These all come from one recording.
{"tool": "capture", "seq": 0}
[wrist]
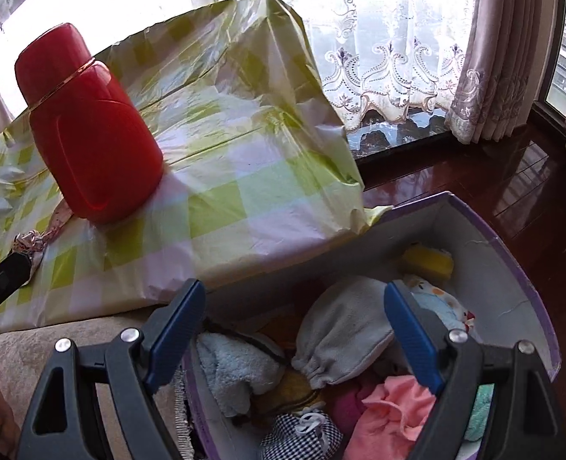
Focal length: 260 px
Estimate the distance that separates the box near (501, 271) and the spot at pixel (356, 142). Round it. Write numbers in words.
thirty-seven inches
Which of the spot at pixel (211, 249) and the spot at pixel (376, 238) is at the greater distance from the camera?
the spot at pixel (376, 238)
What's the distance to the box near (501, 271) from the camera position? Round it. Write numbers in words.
eight inches
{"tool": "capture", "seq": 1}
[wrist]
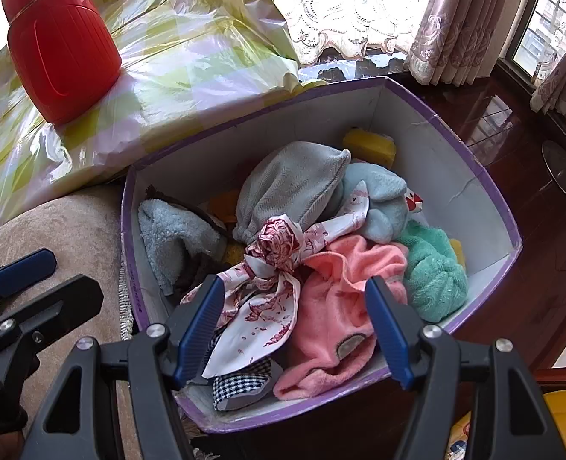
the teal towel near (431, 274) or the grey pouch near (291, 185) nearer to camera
the teal towel
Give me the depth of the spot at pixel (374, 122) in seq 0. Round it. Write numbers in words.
forty-two inches
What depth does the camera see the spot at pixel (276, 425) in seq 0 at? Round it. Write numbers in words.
eight inches
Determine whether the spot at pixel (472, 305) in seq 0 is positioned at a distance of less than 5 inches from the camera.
nope
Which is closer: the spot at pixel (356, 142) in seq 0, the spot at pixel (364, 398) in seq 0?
the spot at pixel (364, 398) in seq 0
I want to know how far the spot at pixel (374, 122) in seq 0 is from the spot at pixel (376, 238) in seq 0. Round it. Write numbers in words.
thirty-nine inches
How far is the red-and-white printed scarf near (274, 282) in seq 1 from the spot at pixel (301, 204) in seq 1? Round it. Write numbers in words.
three inches
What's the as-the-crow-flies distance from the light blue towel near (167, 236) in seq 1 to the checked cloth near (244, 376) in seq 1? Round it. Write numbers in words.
five inches
